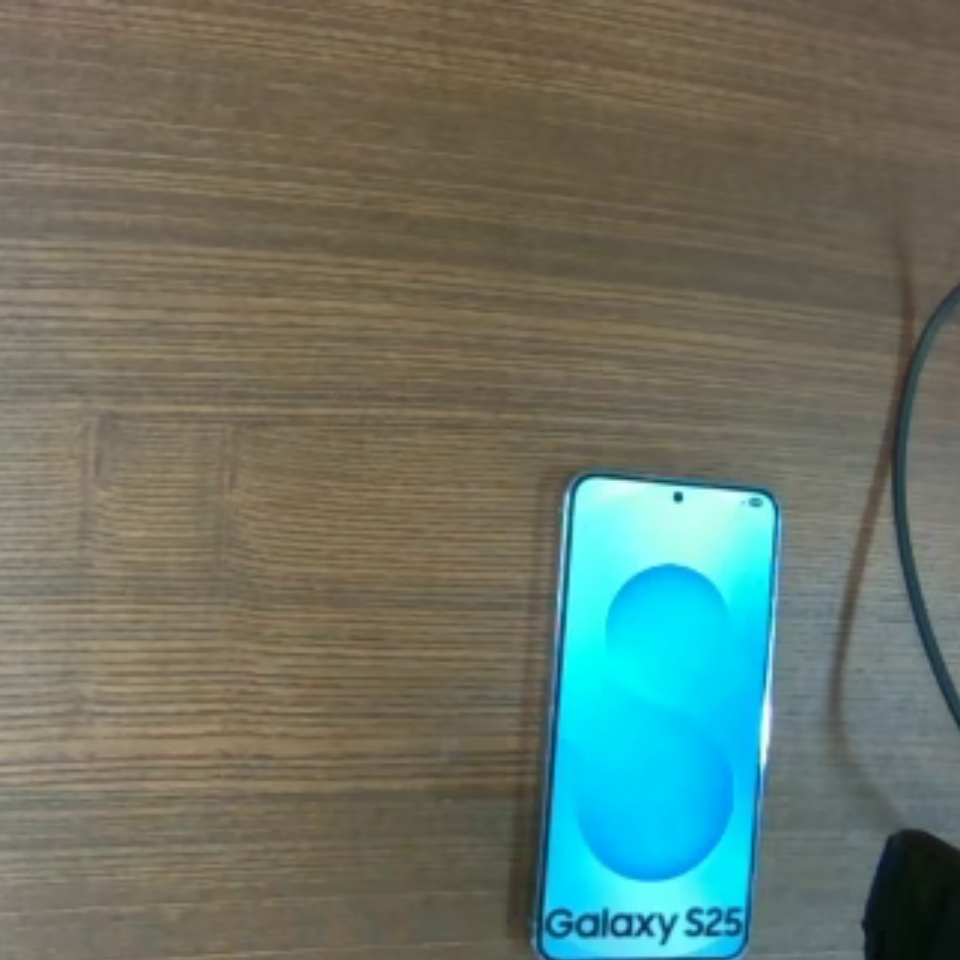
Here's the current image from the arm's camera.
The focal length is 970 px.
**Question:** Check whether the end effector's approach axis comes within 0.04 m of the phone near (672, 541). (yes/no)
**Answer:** no

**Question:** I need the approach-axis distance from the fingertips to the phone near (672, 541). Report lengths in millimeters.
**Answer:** 191

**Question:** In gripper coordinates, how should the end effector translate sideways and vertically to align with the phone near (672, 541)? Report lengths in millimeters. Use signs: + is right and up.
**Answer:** 78, -56

